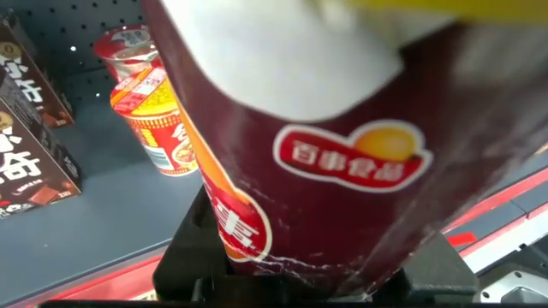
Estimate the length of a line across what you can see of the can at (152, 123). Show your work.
Actual size ≈ 12.1 cm
Edge pixels: (132, 74), (173, 175)
Apparent size = √((173 - 132)² + (175 - 74)²) = 109 px
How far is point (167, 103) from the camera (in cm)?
27.8
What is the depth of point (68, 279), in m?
0.265
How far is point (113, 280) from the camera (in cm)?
27.0
